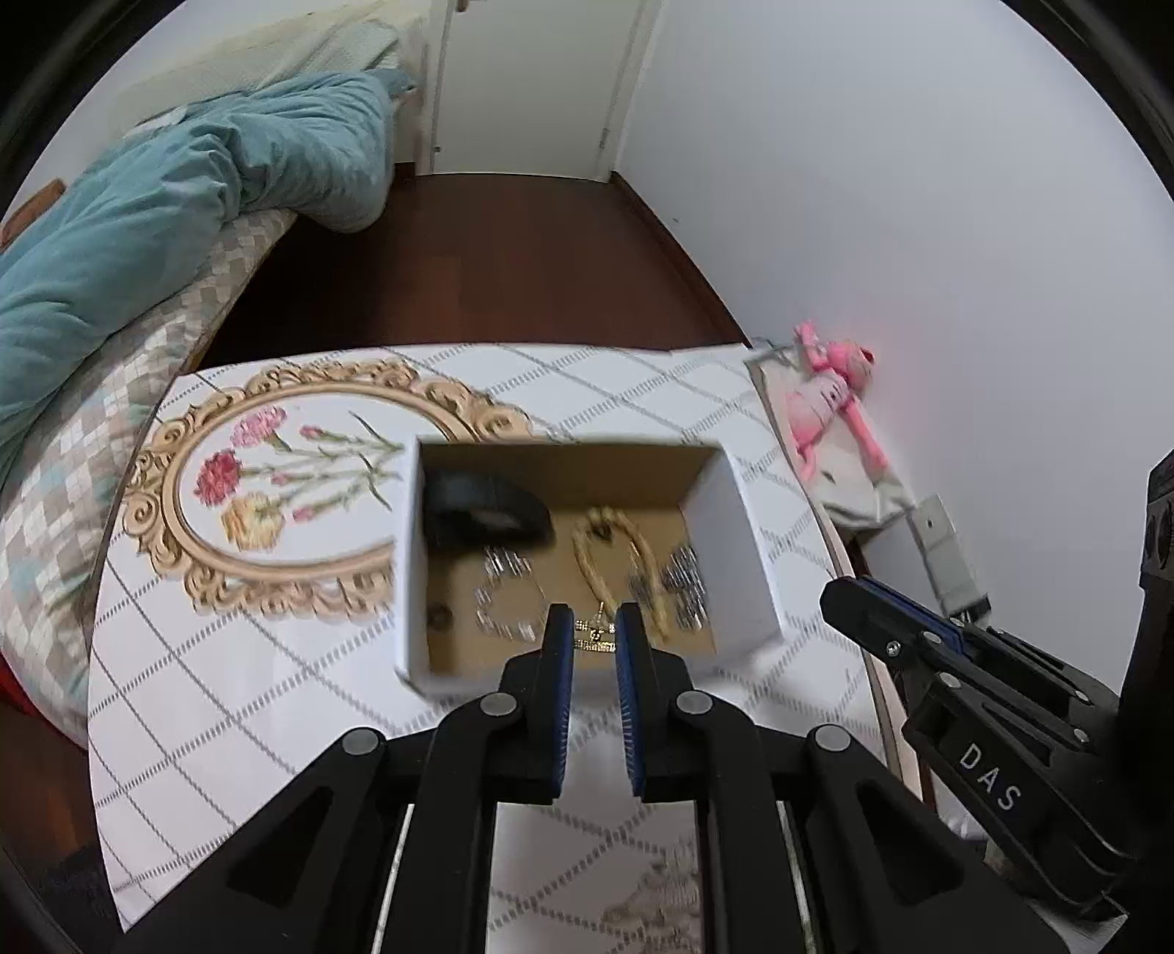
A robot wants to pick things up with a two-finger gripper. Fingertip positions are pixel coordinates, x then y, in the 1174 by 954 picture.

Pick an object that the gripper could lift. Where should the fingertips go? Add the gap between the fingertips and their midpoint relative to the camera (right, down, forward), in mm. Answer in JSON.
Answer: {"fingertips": [[440, 743], [496, 630]], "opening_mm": 60, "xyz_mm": [-55, 85, 185]}

